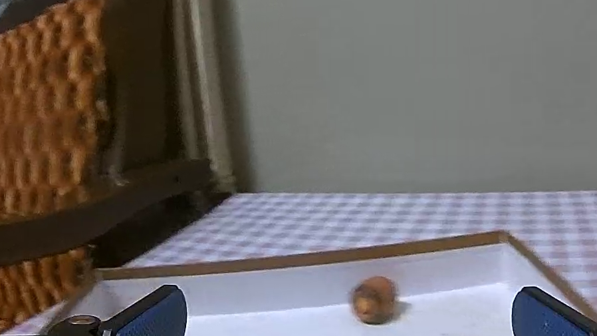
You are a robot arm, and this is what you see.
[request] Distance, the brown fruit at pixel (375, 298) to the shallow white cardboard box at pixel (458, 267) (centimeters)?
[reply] Approximately 7.6 cm.
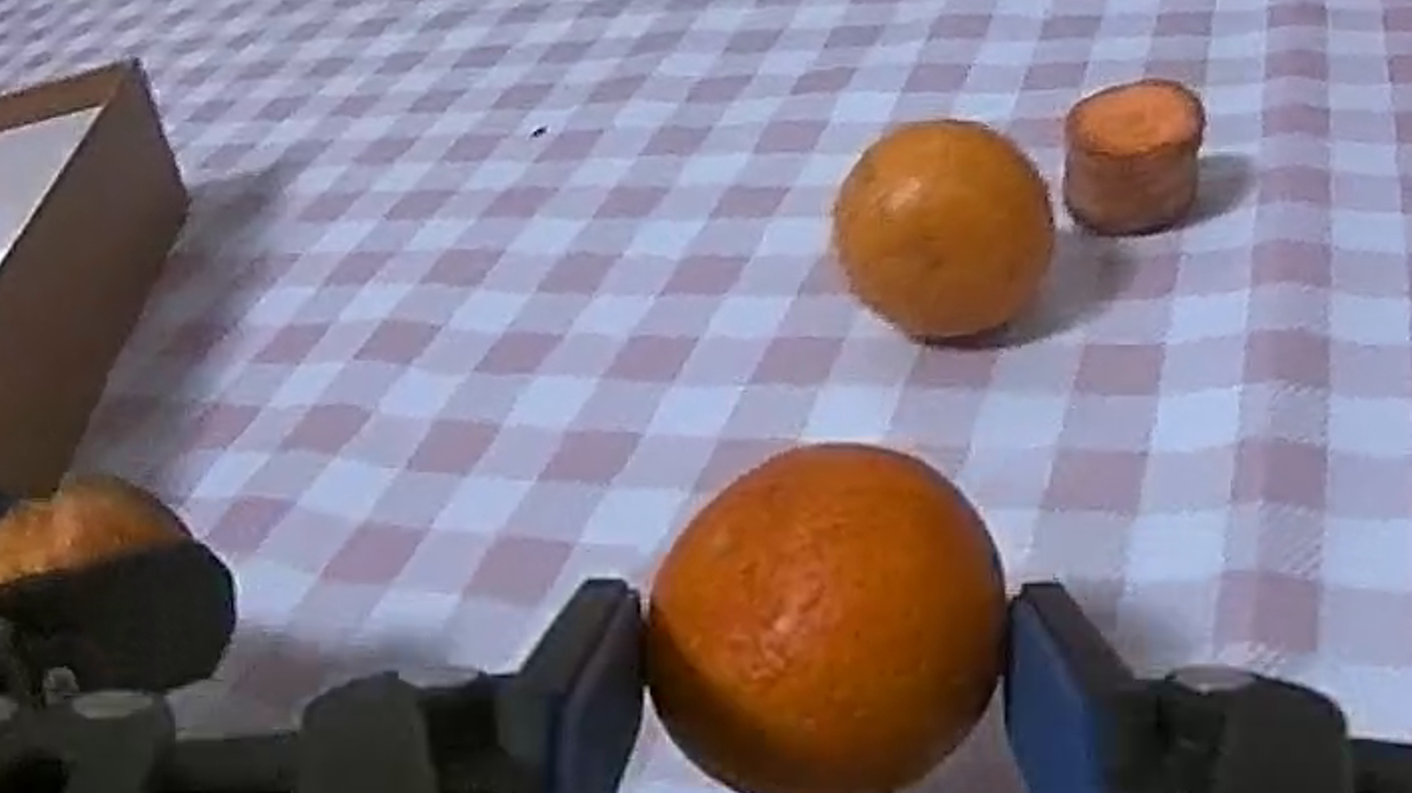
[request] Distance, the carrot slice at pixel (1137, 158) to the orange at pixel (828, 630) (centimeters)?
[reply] Approximately 16.6 cm.
